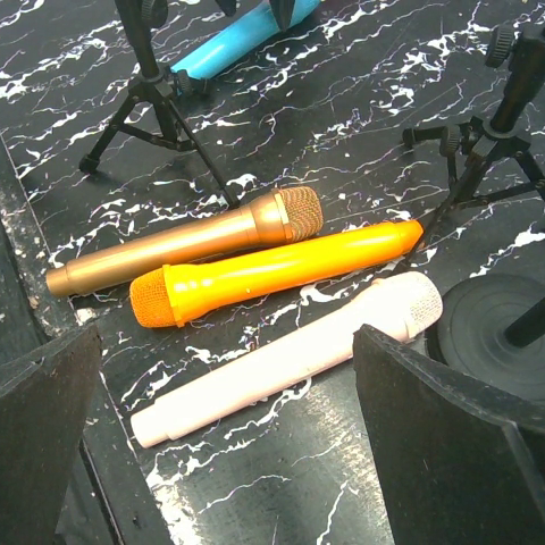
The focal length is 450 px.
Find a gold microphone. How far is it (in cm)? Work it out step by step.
Location: (285, 216)
Edges: (47, 275), (319, 207)
Apparent size = sqrt((319 - 47)^2 + (275 - 207)^2) = 280 px
Real size ≈ 23.0 cm
Depth = focal length * real size / apparent size = 450 * 23.0 / 280 = 37.0 cm
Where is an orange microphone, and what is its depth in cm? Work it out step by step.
Location: (172, 295)
Edges: (131, 303), (409, 250)
Apparent size = sqrt((409 - 131)^2 + (303 - 250)^2) = 283 px
Real size ≈ 22.0 cm
Depth = focal length * real size / apparent size = 450 * 22.0 / 283 = 35.0 cm
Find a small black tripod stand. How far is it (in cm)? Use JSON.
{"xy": [156, 84], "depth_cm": 36.1}
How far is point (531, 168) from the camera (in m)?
0.316
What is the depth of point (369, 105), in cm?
44.9
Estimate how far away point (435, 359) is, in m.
0.324
